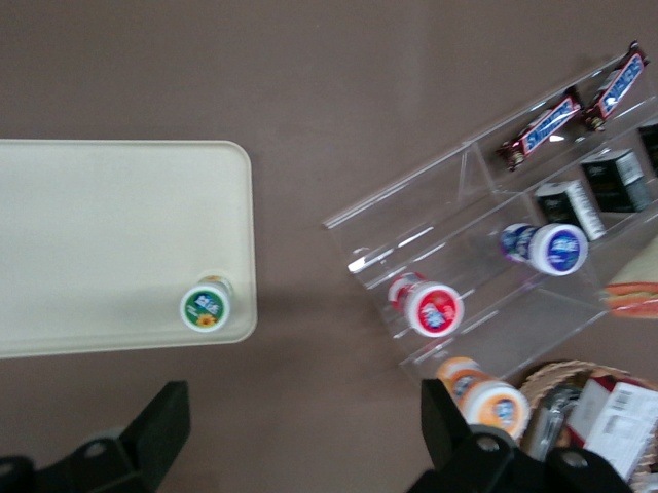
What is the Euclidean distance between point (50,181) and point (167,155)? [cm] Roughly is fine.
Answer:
Looks like 14 centimeters.
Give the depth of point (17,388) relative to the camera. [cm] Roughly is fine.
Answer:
Roughly 50 centimeters from the viewpoint.
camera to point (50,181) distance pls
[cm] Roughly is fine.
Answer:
Its depth is about 48 centimeters.
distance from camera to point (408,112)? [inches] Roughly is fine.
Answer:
I'd estimate 21 inches.
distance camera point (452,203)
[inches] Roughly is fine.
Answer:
22 inches or so.
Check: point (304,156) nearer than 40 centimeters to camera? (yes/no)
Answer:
no
